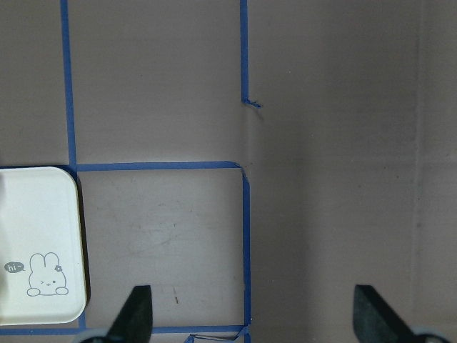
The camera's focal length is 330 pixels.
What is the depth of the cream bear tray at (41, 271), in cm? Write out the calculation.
Physical size ≈ 22.9 cm
Edges: (43, 167), (43, 323)
Size in the image = 323 - 167 = 156 px
Distance = focal length × physical size / size in the image = 330 × 22.9 / 156 = 48.4 cm
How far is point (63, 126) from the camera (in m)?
0.454
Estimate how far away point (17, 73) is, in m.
0.447
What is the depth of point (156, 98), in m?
0.452
